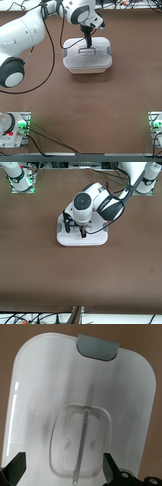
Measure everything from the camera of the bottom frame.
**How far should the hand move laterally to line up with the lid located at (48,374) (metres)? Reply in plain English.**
For the fingers to line up with the lid located at (48,374), the hand should shift 0.028 metres left.

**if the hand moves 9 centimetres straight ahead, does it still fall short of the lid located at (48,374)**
no

